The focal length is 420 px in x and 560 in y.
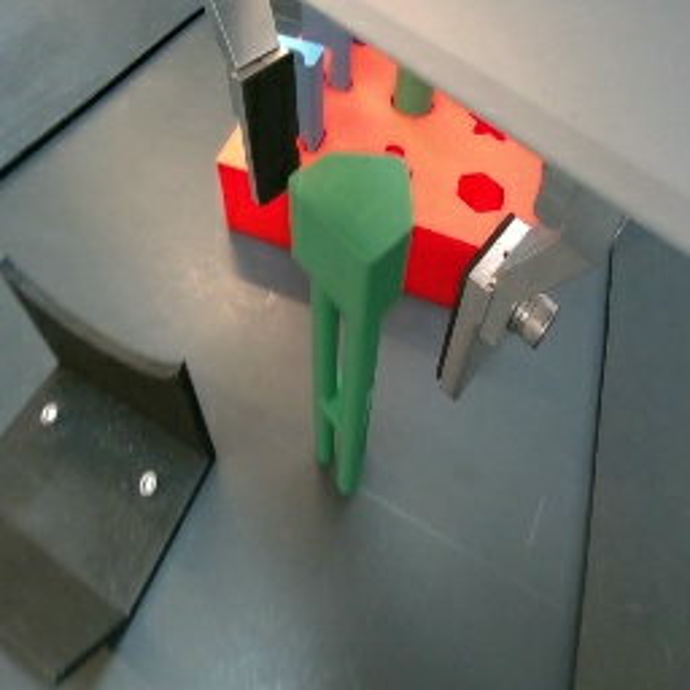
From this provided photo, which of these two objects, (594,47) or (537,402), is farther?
(537,402)

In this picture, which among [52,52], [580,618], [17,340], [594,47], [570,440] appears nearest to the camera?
[594,47]

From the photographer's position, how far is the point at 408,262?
303 mm

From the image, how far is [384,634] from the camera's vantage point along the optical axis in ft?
0.701

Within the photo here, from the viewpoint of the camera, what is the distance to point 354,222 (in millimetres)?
130

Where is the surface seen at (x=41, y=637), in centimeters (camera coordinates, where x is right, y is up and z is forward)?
(-12.9, -9.6, 18.2)

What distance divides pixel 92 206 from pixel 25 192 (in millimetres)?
64

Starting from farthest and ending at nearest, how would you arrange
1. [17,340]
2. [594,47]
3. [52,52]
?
[52,52] > [17,340] > [594,47]

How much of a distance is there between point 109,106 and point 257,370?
29.9 centimetres

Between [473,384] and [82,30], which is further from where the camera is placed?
[82,30]

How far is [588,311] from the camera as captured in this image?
31.8 cm

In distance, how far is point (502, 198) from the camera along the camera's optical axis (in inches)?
11.85

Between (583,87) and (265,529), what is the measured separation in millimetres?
219

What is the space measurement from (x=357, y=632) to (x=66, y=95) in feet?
1.459

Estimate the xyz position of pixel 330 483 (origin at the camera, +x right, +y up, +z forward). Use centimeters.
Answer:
(-0.4, -6.2, 25.0)

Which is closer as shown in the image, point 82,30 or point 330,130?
point 330,130

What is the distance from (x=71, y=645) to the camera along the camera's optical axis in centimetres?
18.4

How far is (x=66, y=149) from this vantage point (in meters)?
0.390

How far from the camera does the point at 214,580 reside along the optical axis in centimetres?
22.3

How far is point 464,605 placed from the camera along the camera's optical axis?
0.221m

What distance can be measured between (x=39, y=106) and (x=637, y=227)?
0.533 m

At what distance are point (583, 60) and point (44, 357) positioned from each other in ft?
1.074

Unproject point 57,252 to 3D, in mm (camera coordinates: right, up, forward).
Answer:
(-221, 55, 330)
